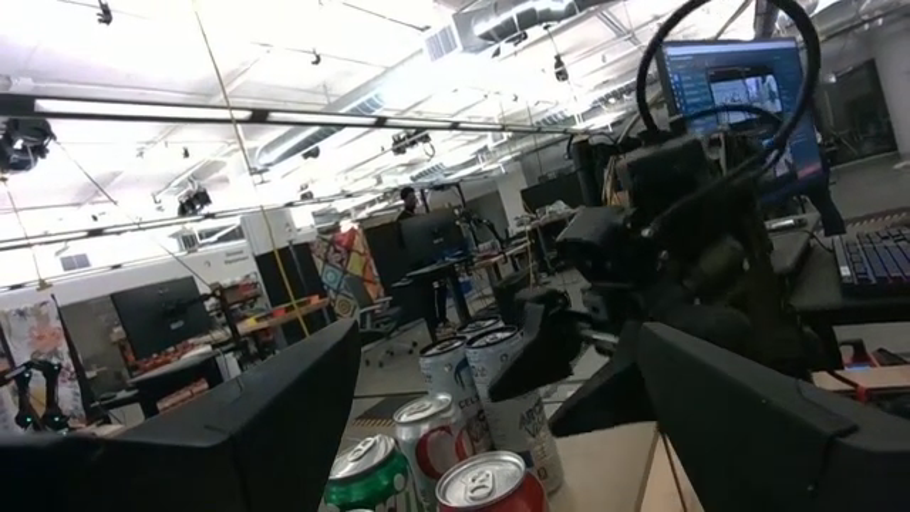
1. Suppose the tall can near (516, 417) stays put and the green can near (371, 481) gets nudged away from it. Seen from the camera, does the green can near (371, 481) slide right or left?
left
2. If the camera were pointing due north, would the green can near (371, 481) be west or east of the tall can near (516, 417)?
west
